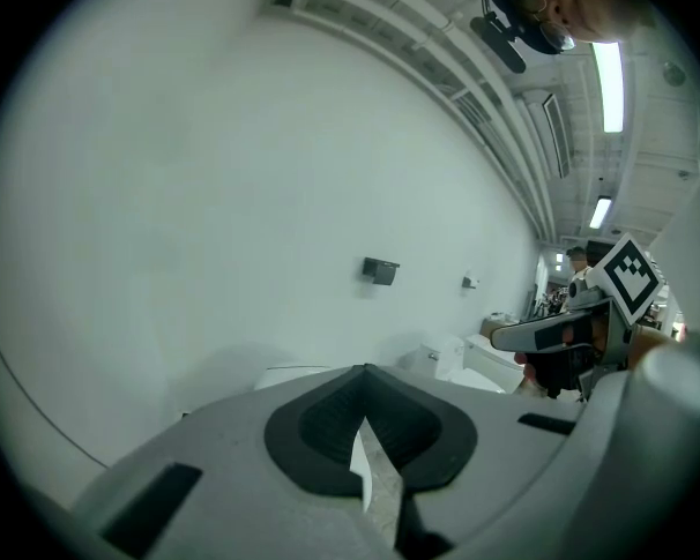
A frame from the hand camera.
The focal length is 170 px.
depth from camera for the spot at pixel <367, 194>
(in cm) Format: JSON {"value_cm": 87.8}
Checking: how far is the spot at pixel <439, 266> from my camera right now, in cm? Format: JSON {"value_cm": 125.5}
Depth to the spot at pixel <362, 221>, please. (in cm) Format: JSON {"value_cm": 90.0}
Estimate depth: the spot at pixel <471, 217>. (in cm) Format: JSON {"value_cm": 135.2}
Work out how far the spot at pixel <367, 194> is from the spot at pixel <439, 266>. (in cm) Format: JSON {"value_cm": 78.8}
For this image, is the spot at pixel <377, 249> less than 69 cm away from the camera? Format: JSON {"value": false}
